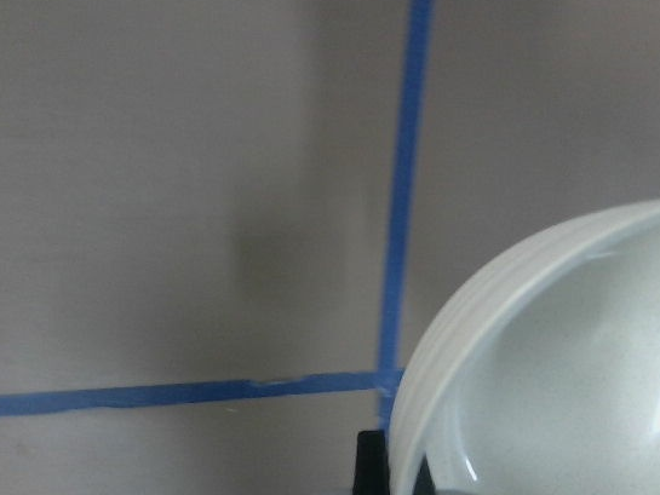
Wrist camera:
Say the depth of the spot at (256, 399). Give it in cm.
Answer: About 25.6 centimeters.
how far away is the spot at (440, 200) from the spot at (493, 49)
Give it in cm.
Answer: About 6.8 centimeters.
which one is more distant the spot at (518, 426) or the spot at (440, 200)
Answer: The spot at (440, 200).
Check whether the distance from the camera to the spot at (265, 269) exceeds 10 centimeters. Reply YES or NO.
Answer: YES.
